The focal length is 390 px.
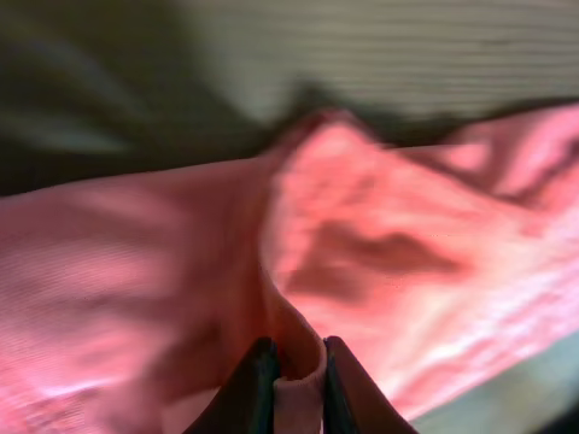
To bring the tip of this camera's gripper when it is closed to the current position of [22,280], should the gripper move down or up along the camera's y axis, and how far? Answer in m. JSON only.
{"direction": "up", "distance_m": 0.019}

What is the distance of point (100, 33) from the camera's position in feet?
0.351

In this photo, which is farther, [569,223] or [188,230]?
[569,223]

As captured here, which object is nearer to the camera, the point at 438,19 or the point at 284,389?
the point at 284,389

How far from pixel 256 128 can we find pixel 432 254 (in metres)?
0.111

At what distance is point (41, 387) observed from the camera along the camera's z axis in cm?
9.6

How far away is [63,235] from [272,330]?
2.27 inches

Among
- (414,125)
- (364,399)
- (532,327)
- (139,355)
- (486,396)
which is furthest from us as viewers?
(486,396)

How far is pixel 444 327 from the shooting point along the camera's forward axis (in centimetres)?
22.9

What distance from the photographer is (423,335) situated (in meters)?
0.219

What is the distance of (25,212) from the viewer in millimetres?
97

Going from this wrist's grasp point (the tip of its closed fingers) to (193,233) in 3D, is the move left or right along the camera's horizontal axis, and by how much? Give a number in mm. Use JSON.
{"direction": "left", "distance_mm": 31}

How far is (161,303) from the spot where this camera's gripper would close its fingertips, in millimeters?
42

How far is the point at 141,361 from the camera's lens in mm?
109

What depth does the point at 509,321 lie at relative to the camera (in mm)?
263

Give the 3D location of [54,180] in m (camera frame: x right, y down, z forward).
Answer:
(-0.068, -0.011, 0.115)

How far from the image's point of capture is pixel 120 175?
0.122 m

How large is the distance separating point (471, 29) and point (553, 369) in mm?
331

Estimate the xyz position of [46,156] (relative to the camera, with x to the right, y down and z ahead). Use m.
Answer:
(-0.069, -0.017, 0.112)

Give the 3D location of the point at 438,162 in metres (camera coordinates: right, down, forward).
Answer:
(0.064, -0.023, 0.165)

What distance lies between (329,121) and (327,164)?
0.016m

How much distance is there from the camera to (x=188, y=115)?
4.94 inches

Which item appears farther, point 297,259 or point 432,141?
point 432,141

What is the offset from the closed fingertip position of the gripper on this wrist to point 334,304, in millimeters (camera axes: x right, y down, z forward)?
(18, 4, 73)

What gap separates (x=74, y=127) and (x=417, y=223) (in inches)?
5.52

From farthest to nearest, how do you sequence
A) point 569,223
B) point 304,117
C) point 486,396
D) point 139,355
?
point 486,396
point 569,223
point 304,117
point 139,355

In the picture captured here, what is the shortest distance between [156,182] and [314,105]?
0.063m
